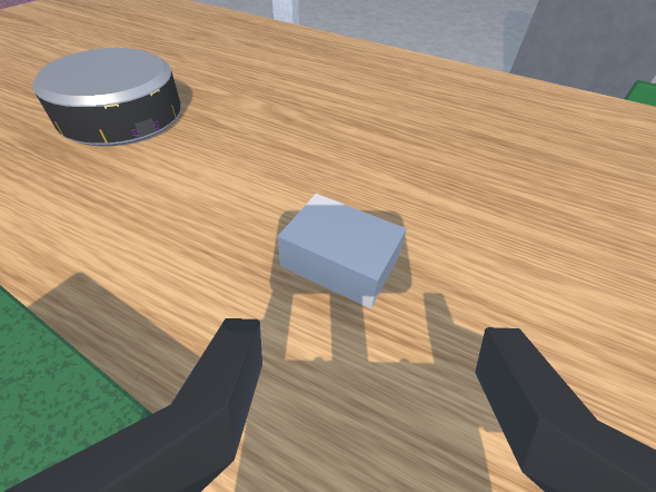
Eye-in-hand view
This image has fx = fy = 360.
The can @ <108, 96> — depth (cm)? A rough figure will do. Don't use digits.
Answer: Twenty-two centimetres
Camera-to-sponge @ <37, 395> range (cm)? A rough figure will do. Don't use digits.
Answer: Ten centimetres
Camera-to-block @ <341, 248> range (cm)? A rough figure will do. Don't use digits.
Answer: Sixteen centimetres
